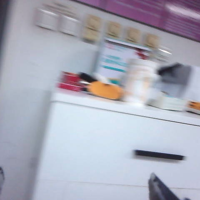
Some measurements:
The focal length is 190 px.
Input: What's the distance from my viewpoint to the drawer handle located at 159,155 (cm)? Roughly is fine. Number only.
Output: 50
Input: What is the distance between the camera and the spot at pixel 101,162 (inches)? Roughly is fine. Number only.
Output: 18
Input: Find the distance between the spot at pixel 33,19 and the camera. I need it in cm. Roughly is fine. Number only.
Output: 98
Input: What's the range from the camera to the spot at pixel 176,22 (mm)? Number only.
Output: 1211
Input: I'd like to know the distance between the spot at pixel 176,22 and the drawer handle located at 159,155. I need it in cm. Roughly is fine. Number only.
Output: 101
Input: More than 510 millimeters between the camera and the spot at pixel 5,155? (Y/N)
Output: Y.
